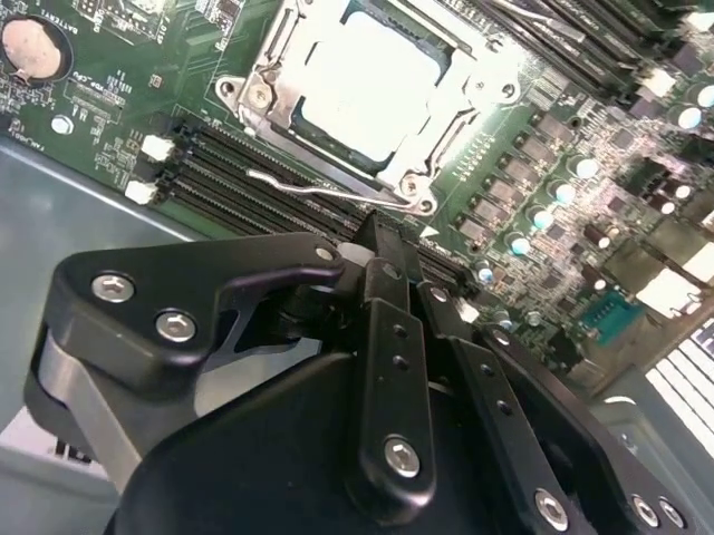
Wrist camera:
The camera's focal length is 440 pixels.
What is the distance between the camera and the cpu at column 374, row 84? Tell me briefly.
16.5 cm or so.

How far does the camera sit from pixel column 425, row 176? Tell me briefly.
Depth: 18.6 cm.

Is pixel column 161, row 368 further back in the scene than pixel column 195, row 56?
No.

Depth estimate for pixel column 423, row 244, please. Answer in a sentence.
It's roughly 20.7 cm from the lens.

